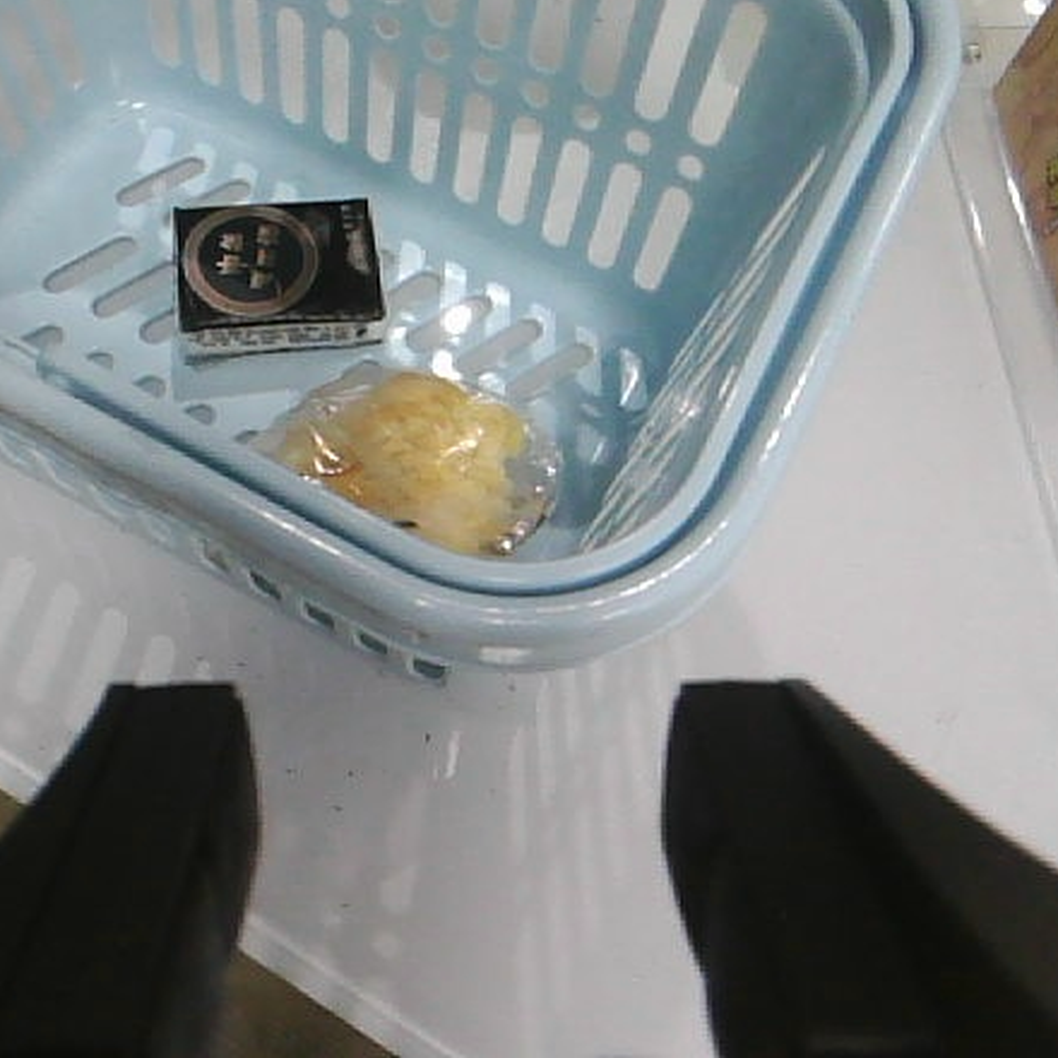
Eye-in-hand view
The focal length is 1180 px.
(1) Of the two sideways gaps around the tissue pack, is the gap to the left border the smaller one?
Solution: yes
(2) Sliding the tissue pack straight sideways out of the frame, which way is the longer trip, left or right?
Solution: right
